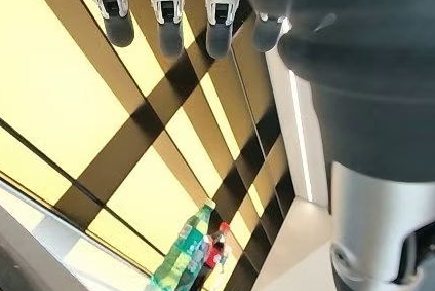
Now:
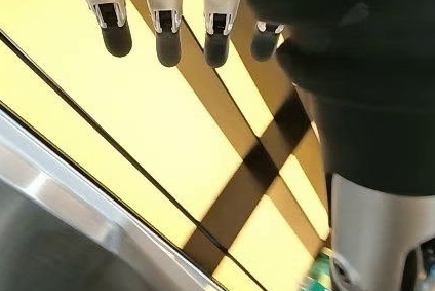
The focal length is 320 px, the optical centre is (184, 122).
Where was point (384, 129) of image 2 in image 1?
on the gripper
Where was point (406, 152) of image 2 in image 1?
on the gripper
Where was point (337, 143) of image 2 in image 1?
on the gripper
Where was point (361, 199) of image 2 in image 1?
on the gripper
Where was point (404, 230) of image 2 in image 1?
on the gripper
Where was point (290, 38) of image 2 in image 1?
on the gripper
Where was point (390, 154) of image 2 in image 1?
on the gripper
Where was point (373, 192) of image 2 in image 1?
on the gripper
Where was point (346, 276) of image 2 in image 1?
on the gripper
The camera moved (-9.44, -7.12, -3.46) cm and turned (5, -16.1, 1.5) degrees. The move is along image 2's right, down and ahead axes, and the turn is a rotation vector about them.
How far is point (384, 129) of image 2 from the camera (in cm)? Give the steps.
Match in image 1: it moves with the camera, so can't triangulate
Depth by eye ≈ 6.3 cm
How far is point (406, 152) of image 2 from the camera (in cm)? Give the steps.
Match in image 1: it moves with the camera, so can't triangulate
Depth by eye ≈ 6.3 cm
